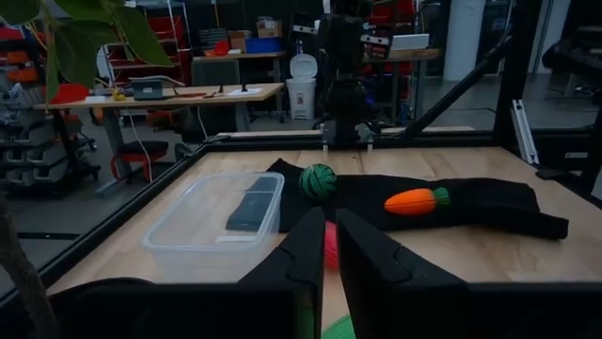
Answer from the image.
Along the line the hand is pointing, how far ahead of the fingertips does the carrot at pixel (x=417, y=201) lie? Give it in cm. The carrot at pixel (x=417, y=201): 31.0 cm.
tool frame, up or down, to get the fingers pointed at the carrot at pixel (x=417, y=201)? It's down in the gripper's frame.
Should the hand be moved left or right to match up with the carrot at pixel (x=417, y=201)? The answer is right.
